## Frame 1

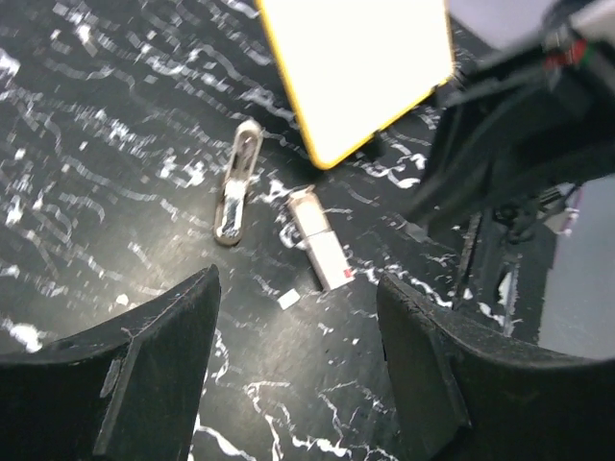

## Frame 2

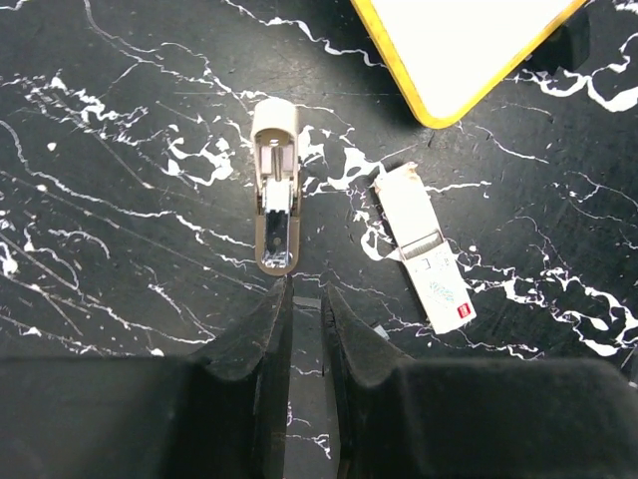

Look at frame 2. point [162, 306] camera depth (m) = 0.258
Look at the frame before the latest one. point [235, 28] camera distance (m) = 0.454
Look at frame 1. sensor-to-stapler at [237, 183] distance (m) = 0.361
